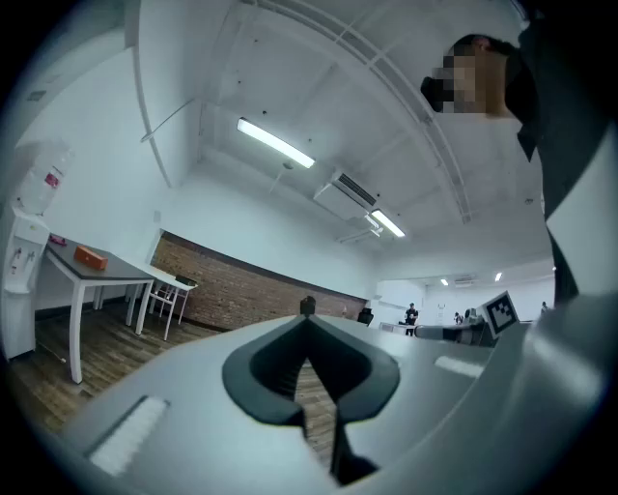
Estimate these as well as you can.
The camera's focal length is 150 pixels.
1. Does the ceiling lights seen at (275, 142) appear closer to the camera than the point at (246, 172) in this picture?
Yes
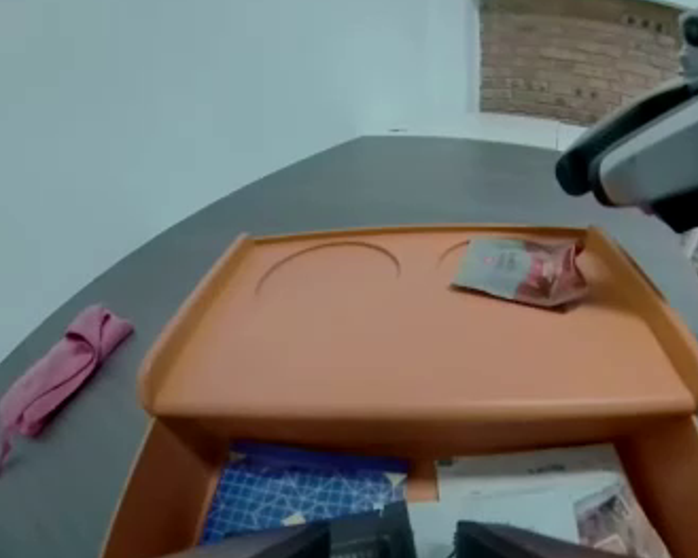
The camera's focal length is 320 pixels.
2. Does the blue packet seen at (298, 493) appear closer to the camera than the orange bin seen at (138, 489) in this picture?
No
